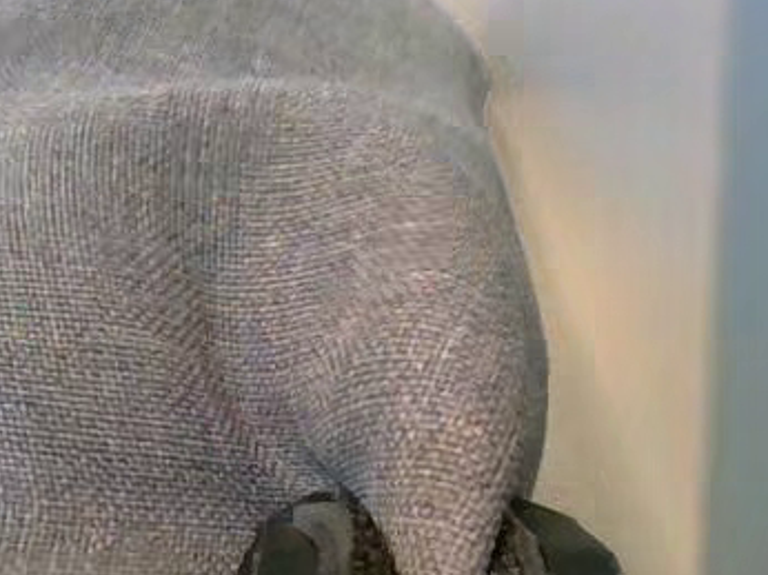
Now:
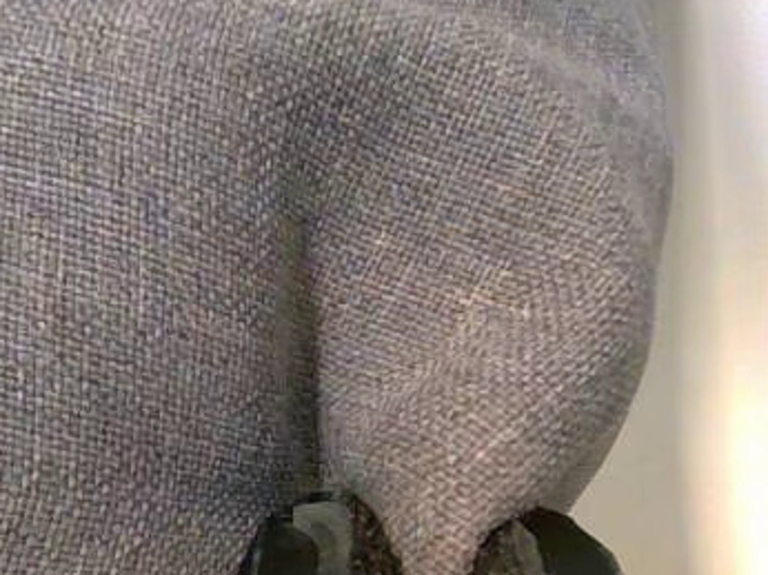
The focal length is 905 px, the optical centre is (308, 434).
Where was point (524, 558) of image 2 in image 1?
on the gripper
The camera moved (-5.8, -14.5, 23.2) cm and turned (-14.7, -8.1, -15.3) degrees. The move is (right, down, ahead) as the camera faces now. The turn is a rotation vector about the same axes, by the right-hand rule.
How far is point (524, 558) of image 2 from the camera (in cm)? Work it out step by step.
Match in image 1: it moves with the camera, so can't triangulate
Depth by eye ≈ 7.3 cm
